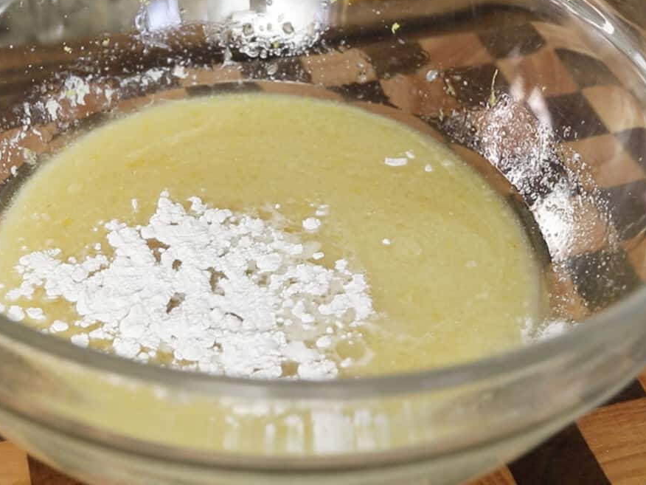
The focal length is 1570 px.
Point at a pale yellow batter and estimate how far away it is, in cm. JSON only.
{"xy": [301, 169], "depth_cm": 48.1}
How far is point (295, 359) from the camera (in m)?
0.41
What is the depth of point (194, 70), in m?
0.51
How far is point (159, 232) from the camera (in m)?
0.45
